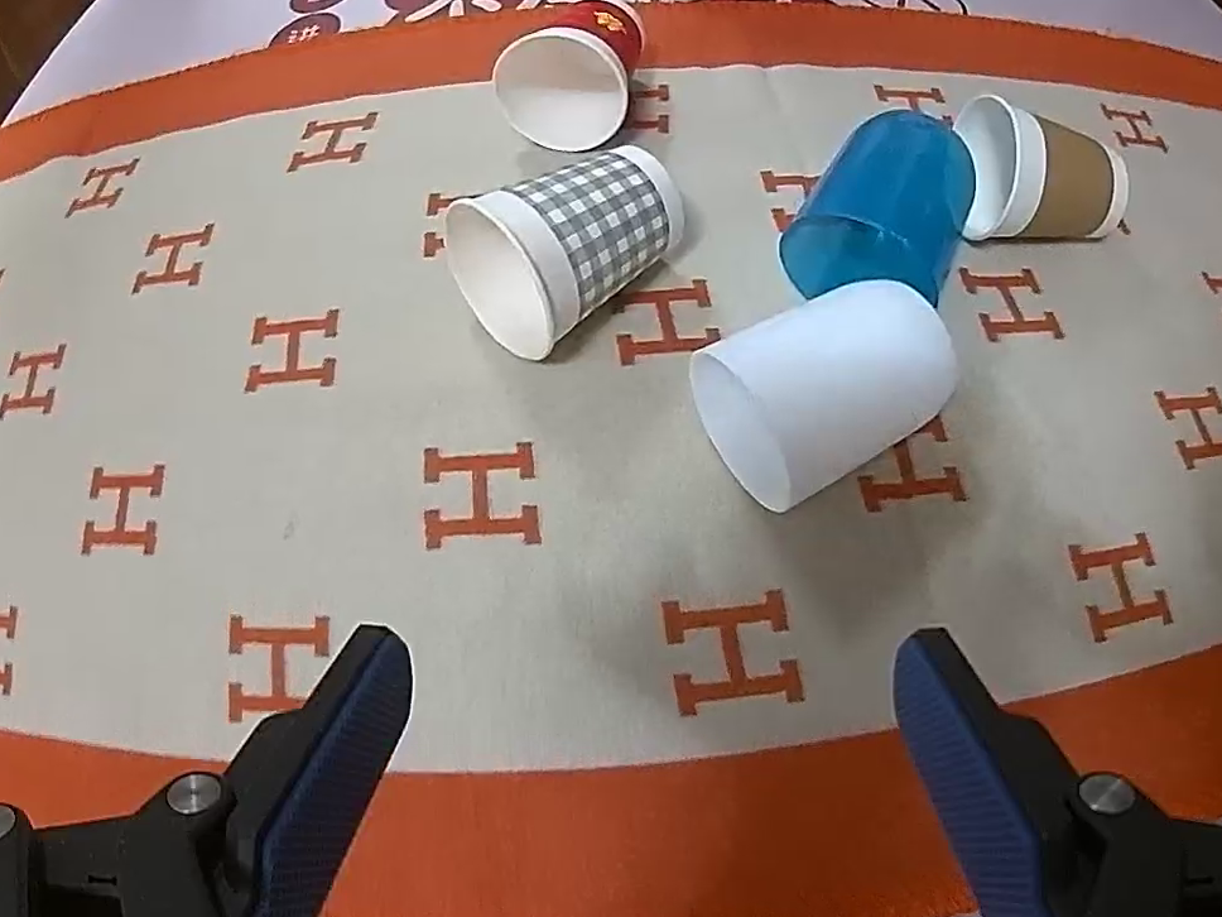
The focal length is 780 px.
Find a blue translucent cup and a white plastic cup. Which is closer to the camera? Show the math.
Blue translucent cup: at (889, 206), depth: about 30.9 cm
White plastic cup: at (818, 388), depth: about 27.2 cm
Depths: 27.2 < 30.9
Closer to the camera: white plastic cup
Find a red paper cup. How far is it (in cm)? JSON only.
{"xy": [566, 75], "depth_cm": 37.4}
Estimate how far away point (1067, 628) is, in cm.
28.5
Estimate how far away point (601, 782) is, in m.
0.258
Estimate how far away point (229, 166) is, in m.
0.408
